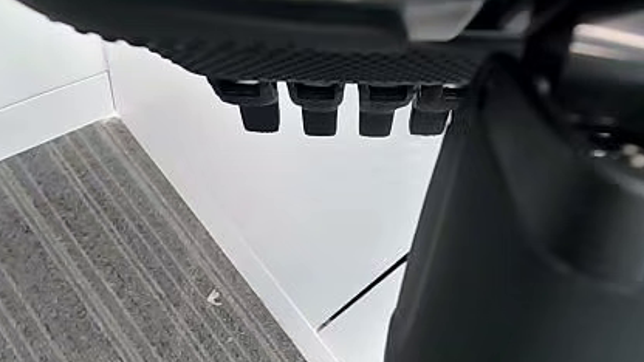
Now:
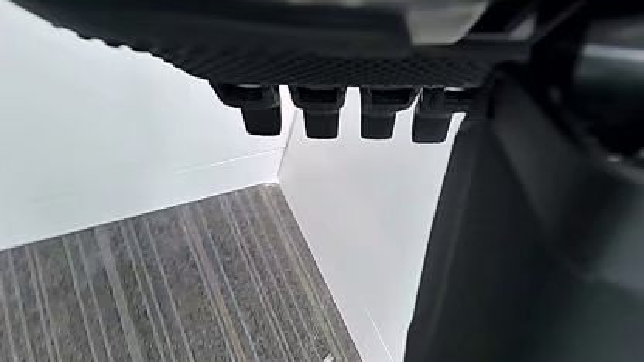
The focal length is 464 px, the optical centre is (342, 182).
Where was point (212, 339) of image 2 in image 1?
[68, 307]
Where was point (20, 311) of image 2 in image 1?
out of view
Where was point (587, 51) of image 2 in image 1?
moved
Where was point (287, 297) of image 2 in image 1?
[153, 242]
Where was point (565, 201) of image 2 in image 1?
on the gripper
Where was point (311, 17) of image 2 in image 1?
on the gripper
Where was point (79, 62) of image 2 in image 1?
out of view
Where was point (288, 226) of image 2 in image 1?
[142, 164]
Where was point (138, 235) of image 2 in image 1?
out of view
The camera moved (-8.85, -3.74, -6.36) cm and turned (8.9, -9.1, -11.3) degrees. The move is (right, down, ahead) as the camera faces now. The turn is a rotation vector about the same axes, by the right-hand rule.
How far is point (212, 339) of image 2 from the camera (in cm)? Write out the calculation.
Same point in image 1: (68, 307)
Lens distortion: small
With the camera's turn undone = (68, 307) rotated by (-8.9, 9.1, 11.3) degrees = (125, 326)
Parallax in x = 125 - 212 = -87 px
Pixels from centre = 125 - 342 = -217 px
Depth = (focal length · move right - pixels from centre · move ahead) / parallax = (464 · (-8.85) - (-217) · (-6.36)) / (-87) = (-4106.4 - 1380.12) / (-87) = -5486.52 / (-87) = 63.1 cm
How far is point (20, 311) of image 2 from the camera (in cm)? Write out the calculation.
Same point in image 1: out of view, so can't triangulate
Estimated depth ≈ 59.1 cm
